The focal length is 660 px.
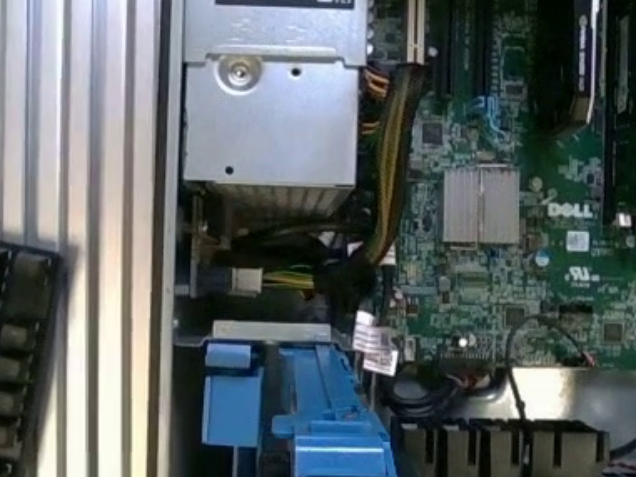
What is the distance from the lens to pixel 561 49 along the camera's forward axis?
0.346 m

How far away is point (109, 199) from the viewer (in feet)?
1.329

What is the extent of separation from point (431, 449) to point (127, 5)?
1.040ft

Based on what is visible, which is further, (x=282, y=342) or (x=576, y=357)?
(x=576, y=357)

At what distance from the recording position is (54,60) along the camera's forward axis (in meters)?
0.408

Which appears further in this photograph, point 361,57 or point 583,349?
point 583,349

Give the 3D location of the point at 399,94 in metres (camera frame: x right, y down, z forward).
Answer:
(0.038, -0.067, 0.311)

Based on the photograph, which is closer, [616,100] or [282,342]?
[282,342]

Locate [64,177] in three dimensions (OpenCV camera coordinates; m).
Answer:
(-0.158, -0.038, 0.404)

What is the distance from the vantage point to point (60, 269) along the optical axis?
0.392m

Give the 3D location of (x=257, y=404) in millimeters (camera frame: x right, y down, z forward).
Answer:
(-23, 63, 244)

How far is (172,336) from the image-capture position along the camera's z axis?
0.758 ft

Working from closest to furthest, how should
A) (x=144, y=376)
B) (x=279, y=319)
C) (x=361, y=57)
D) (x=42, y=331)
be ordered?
(x=361, y=57) → (x=279, y=319) → (x=42, y=331) → (x=144, y=376)

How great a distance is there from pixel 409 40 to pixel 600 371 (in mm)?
228

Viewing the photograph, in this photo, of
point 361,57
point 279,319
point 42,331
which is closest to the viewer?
point 361,57

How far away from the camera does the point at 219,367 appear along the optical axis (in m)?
0.245

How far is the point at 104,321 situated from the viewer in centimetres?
40.5

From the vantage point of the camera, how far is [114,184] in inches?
15.97

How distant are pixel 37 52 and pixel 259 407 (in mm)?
287

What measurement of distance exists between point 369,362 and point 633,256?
0.603 ft

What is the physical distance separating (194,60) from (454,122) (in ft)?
0.656

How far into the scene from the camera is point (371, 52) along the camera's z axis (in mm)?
392

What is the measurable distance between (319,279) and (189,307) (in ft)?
0.244
